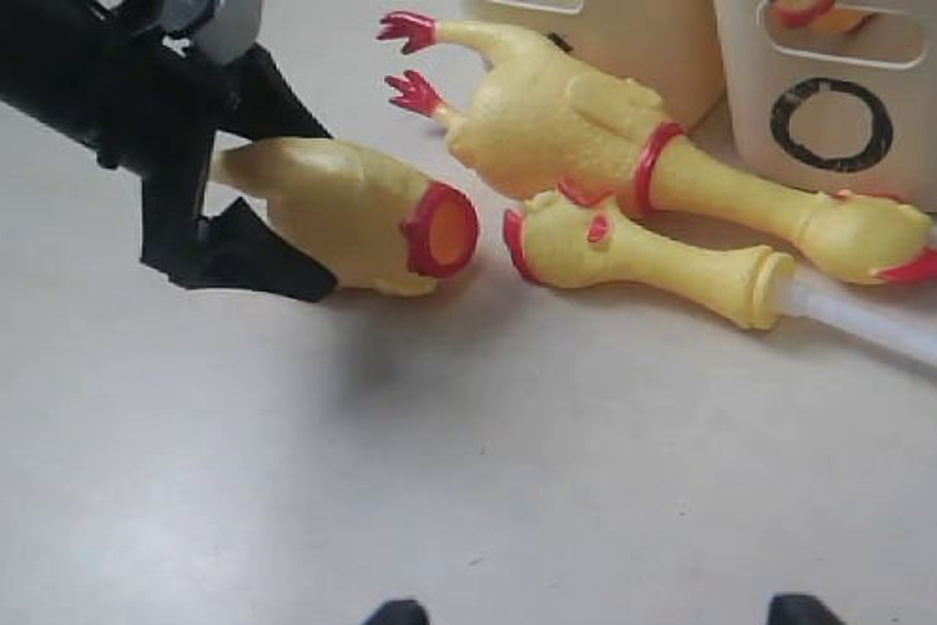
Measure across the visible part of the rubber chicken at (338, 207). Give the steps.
Physical span: about 13.8 cm
Edges: (225, 151), (461, 269)
Span in pixels = sqrt((461 - 225)^2 + (269 - 151)^2) = 264 px
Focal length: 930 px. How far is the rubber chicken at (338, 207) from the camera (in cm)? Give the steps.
Distance = focal length * physical span / span in pixels = 930 * 13.8 / 264 = 48.6 cm
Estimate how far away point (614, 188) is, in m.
0.500
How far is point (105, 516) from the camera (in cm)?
47.7
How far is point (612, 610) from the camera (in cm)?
39.1
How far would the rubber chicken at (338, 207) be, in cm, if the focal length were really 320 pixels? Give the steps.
Distance = focal length * physical span / span in pixels = 320 * 13.8 / 264 = 16.7 cm
